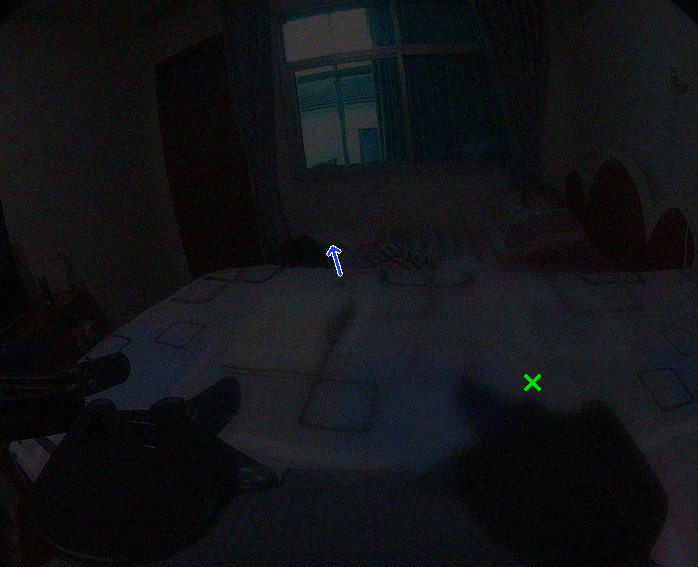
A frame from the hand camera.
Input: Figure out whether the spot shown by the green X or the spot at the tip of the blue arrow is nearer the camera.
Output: the spot shown by the green X
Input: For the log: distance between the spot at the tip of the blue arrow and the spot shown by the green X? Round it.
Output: 1.7m
